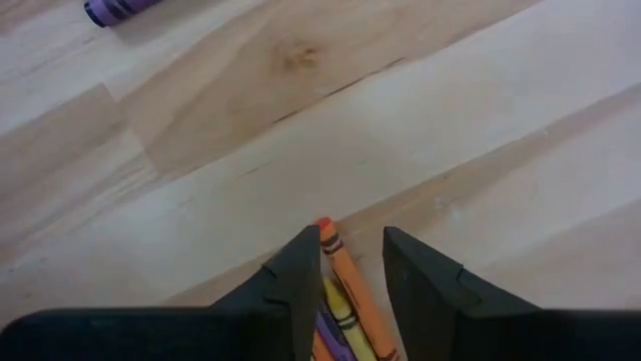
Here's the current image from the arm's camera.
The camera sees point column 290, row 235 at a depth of 5 inches.
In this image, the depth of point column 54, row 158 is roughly 5 inches.
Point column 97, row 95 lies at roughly 5 inches from the camera.
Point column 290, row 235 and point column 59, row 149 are 4 inches apart.
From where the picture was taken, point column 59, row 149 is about 5 inches away.
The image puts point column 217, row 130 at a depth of 5 inches.
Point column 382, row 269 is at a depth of 5 inches.
